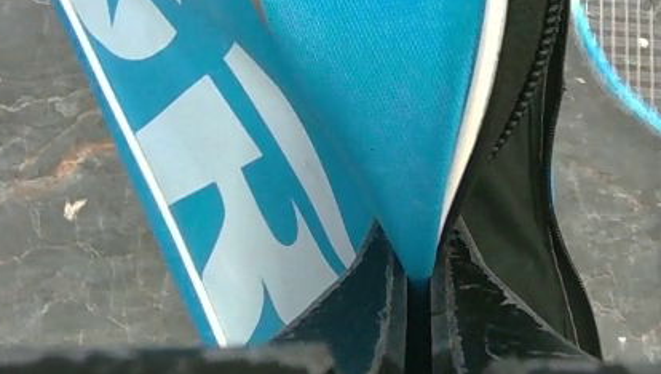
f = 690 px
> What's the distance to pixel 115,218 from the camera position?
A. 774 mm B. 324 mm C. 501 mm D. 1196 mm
B. 324 mm
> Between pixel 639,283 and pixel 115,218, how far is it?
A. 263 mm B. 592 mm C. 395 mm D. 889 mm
A. 263 mm
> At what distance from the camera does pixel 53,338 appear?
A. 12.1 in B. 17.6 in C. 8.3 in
A. 12.1 in
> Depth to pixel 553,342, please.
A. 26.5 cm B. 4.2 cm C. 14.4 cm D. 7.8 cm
D. 7.8 cm
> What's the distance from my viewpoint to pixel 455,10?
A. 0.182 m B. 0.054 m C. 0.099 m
C. 0.099 m
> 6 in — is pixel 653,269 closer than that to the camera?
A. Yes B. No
B. No
